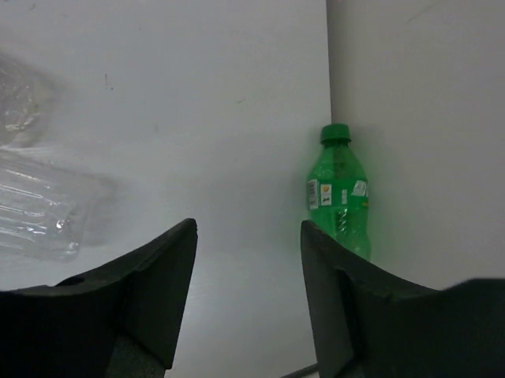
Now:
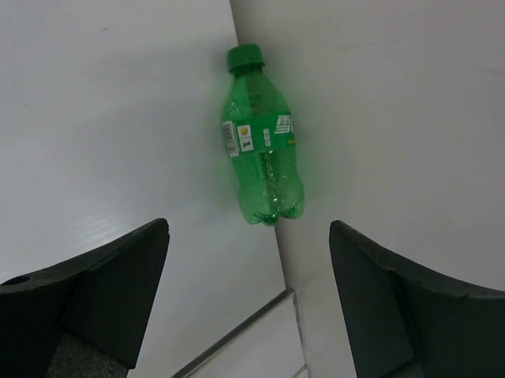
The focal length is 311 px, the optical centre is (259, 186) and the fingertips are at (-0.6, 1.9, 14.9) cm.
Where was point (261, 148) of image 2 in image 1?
[338, 205]
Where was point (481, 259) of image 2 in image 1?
out of view
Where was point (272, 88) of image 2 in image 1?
[354, 159]
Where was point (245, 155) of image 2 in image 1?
[323, 209]
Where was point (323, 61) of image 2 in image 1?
[402, 143]
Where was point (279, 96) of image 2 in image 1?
[359, 166]
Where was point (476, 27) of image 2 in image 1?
out of view
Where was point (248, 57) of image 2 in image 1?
[337, 133]
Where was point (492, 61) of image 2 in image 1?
out of view
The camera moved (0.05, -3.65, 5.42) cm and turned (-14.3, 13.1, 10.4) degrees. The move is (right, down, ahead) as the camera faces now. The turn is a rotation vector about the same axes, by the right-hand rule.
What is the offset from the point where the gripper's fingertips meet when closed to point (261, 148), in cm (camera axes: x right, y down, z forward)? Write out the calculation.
Same point in image 1: (338, 205)
Lens distortion: small
Without the rotation = (338, 205) rotated by (14.3, -13.1, -10.4) degrees = (261, 119)
Shift in y = 119 − 148 = -29 px
Pixels from centre = 119 − 186 = -67 px
Depth = (focal length × move down − pixels from centre × move ahead) ÷ shift = (311 × (-3.65) − (-67) × 5.42) ÷ (-29) = (-1135.15 − (-363.14)) ÷ (-29) = -772.01 ÷ (-29) = 26.6 cm
Right of the camera = (x − centre x) × depth ÷ focal length = (261 − 259) × 26.6 ÷ 311 = 0.2 cm
Down from the camera = (y − centre y) × depth ÷ focal length = (148 − 186) × 26.6 ÷ 311 = -3.3 cm
From the fingertips = (right, down, depth) − fingertips = (0.2, -3.3, 26.6) − (-0.6, 1.9, 14.9) = (0.8, -5.2, 11.7) cm
Between the fingers? no
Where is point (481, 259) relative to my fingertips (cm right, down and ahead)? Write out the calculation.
Same point in image 1: out of view, so can't triangulate
Depth ≈ 20.6 cm
Right of the camera ≈ 15.0 cm
Down from the camera ≈ 4.9 cm
From the fingertips = (right, down, depth) − fingertips = (15.0, 4.9, 20.6) − (-0.6, 1.9, 14.9) = (15.6, 3.0, 5.7) cm
Between the fingers? no
